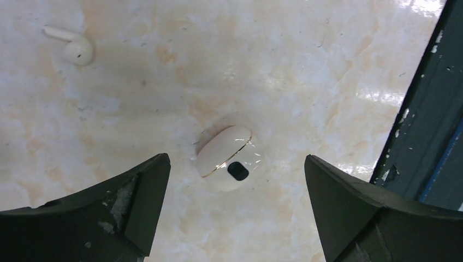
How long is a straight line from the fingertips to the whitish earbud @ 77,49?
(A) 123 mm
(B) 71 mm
A
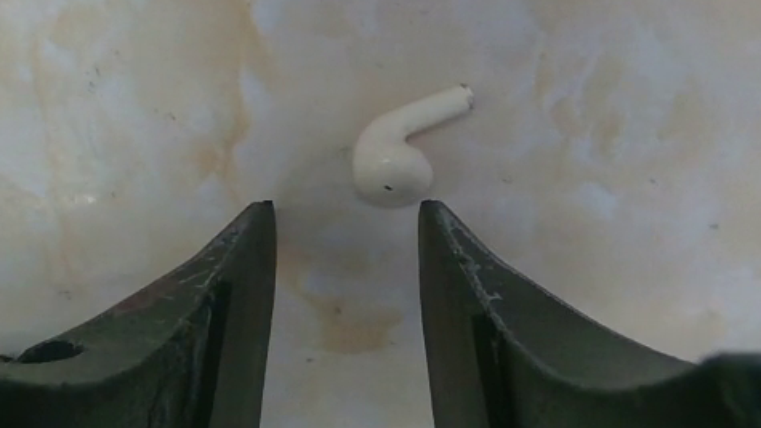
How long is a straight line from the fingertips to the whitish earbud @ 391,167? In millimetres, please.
16 mm
